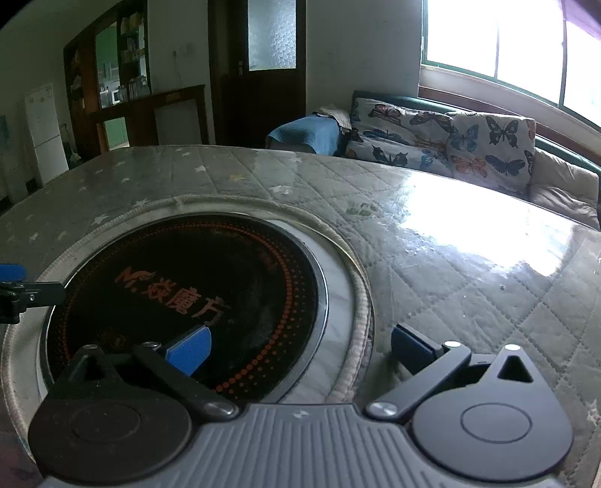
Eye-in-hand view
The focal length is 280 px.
How far back from the lens is the table cover @ (470, 233)? In inches, please. Round it. Format: JSON
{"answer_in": 11}
I'd like the distance from the camera to pixel (348, 26). In inches, please. Round it. Format: JSON
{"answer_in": 54}
Find the depth of pixel (171, 241). In inches, please. Round it. Format: JSON
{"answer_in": 10}
In this image, is pixel (506, 149) over 90 inches away from the camera? Format: JSON
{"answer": false}
